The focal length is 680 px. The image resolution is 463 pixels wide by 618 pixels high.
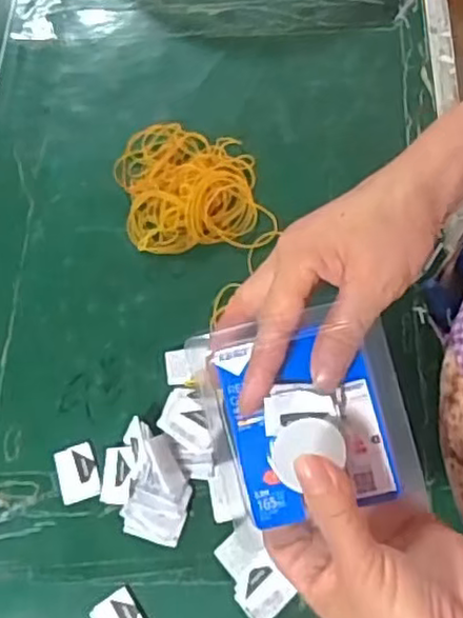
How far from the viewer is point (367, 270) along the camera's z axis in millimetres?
323

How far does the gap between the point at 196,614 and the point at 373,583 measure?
0.21 metres

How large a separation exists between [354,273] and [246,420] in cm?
9.2

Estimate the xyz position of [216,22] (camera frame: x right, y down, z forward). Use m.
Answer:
(-0.015, -0.275, 0.617)

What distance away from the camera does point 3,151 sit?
0.58 metres

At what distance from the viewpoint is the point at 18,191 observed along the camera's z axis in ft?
1.88

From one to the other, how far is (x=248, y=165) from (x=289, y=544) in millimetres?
315

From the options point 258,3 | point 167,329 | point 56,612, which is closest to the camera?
point 56,612

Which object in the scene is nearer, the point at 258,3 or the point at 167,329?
the point at 167,329

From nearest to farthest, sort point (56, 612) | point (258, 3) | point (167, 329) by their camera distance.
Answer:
point (56, 612) → point (167, 329) → point (258, 3)

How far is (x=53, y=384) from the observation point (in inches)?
20.69

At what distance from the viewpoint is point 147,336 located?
1.768 ft

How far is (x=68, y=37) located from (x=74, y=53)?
1.8 centimetres

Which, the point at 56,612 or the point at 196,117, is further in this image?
the point at 196,117

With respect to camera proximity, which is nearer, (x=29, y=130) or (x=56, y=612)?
(x=56, y=612)

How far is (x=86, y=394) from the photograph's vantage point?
1.714 feet

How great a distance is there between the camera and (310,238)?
332mm

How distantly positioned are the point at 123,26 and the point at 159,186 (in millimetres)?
196

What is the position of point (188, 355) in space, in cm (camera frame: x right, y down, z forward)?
(-3.2, 3.1, 51.3)

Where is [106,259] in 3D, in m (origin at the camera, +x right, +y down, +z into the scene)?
(-0.101, -0.043, 0.548)

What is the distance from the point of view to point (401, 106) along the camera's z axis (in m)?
0.59

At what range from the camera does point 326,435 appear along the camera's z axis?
0.34m

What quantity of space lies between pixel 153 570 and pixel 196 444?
3.43 inches
